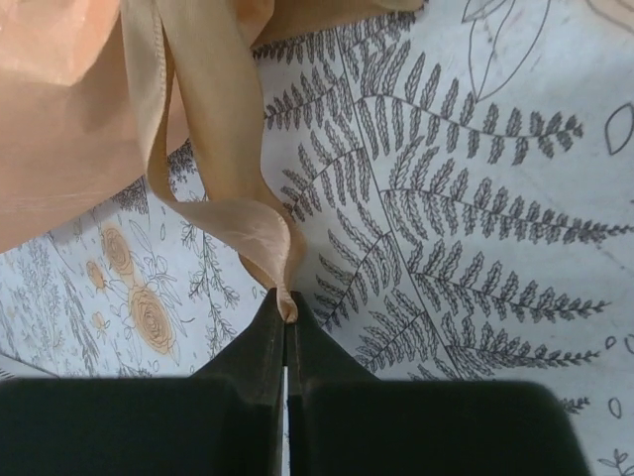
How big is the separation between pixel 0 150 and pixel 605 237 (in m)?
0.175

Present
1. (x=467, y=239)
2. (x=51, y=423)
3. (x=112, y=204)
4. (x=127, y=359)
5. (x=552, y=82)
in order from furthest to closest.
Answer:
(x=127, y=359) > (x=112, y=204) > (x=467, y=239) > (x=552, y=82) > (x=51, y=423)

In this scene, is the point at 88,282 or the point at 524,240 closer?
the point at 524,240

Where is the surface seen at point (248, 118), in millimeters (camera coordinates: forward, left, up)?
(117, 19, 33)

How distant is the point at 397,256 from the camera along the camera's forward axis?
0.402 feet

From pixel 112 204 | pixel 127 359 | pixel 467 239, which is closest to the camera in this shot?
pixel 467 239

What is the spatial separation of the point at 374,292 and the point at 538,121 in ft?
0.208

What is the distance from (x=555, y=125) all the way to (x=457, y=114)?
2.1 cm

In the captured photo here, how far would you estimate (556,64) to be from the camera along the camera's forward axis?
8.8 centimetres

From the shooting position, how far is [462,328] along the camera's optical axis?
0.117 metres

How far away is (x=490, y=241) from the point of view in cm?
10.6

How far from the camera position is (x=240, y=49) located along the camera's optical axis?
10.8cm

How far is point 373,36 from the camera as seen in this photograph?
0.108 metres

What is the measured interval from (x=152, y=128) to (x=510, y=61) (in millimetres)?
90

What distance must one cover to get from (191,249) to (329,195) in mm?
79

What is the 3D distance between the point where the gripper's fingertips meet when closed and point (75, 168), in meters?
0.093

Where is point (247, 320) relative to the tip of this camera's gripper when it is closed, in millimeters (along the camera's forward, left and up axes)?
(24, 19, -14)

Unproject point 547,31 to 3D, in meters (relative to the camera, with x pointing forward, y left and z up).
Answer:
(0.087, -0.046, 0.041)

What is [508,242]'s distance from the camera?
0.339 ft

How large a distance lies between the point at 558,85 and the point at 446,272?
5.0 centimetres

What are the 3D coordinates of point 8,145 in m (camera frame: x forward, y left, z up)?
(0.136, 0.103, 0.031)

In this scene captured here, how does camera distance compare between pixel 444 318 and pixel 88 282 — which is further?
pixel 88 282

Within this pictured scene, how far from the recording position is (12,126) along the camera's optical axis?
13.0 centimetres

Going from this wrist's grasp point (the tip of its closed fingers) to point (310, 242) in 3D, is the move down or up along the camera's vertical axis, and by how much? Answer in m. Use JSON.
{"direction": "up", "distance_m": 0.019}

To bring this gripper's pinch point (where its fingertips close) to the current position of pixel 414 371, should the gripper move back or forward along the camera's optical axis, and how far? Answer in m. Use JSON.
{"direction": "back", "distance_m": 0.018}

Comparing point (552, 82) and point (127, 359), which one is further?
point (127, 359)

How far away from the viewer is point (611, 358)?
97 mm
